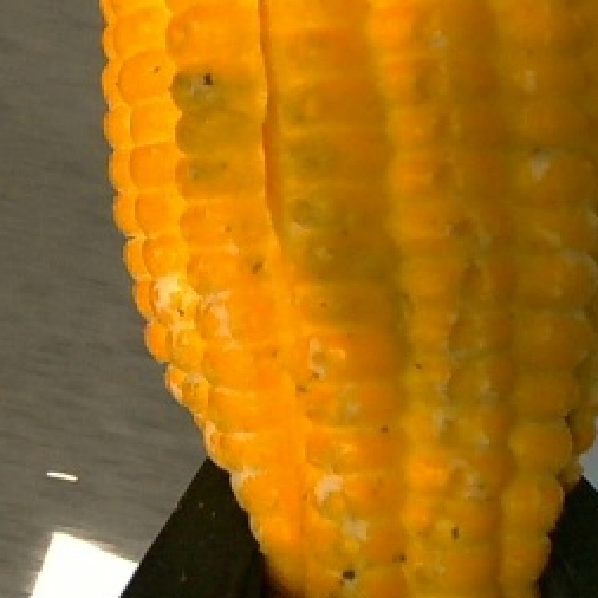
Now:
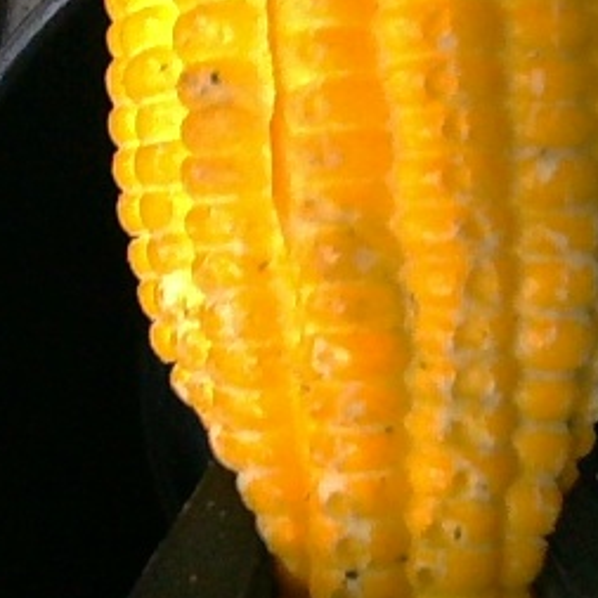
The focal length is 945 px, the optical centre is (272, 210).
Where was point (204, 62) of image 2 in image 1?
moved
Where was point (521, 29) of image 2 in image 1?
moved
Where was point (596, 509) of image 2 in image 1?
on the gripper
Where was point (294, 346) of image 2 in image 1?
moved
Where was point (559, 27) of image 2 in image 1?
moved
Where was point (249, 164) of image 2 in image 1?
moved
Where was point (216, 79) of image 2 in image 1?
moved
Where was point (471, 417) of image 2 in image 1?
moved
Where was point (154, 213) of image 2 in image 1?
moved
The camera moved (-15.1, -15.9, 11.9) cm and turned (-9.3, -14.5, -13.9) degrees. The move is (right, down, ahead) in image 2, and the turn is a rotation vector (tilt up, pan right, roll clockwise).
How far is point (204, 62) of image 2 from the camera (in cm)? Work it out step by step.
Same point in image 1: it moved, so can't triangulate
Estimated depth ≈ 7.6 cm
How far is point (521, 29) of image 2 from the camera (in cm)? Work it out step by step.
Same point in image 1: it moved, so can't triangulate
Estimated depth ≈ 7.2 cm
